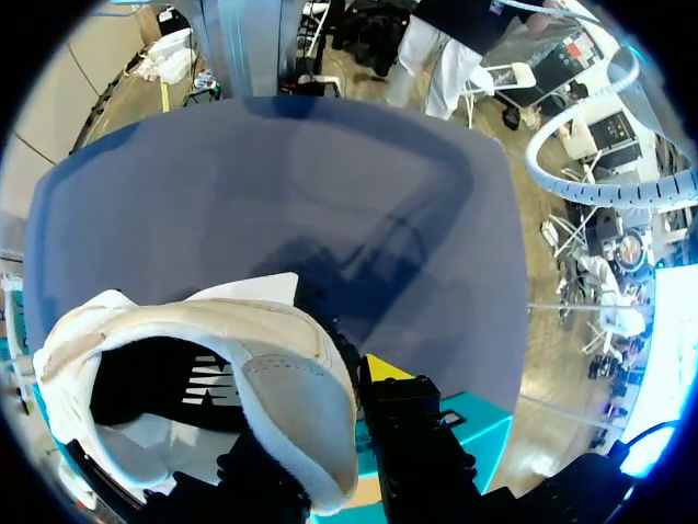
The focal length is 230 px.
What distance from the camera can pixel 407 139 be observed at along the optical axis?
0.433 m

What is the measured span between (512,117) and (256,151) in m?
2.718

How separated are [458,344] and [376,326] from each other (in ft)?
0.617

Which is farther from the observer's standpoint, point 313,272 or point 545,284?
point 545,284

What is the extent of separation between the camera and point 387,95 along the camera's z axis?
4.318 ft

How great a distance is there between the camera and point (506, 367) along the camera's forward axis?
0.439 meters

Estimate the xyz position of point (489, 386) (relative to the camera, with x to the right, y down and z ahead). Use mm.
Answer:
(336, 295, 420)

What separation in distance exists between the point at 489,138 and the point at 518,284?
416mm

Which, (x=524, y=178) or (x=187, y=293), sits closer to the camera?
(x=187, y=293)

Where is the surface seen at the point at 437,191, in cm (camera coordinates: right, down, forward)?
(18.1, -14.5, 43.3)

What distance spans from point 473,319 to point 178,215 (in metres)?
0.600

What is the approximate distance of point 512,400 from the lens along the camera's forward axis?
0.441 metres

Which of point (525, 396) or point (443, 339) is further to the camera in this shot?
point (525, 396)

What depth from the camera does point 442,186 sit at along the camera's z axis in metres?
0.438

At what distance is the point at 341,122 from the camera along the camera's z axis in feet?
1.320

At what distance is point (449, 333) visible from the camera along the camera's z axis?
15.97 inches

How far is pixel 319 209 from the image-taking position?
0.373 meters

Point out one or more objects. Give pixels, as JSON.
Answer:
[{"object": "shoe", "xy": [208, 373]}]
